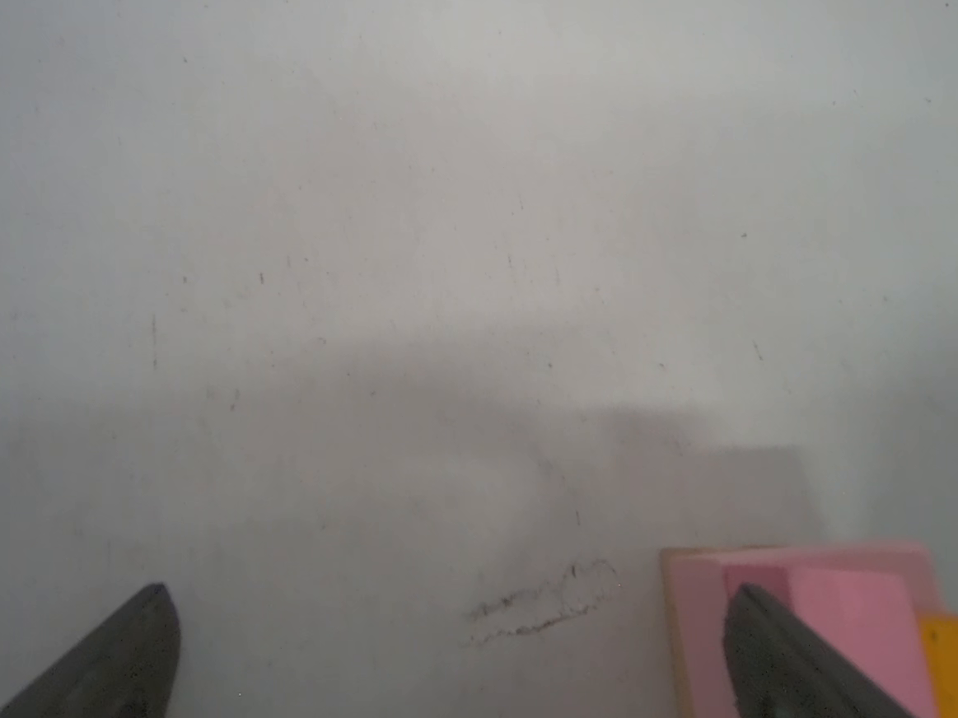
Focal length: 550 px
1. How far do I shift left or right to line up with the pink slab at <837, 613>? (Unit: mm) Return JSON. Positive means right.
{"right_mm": 70}
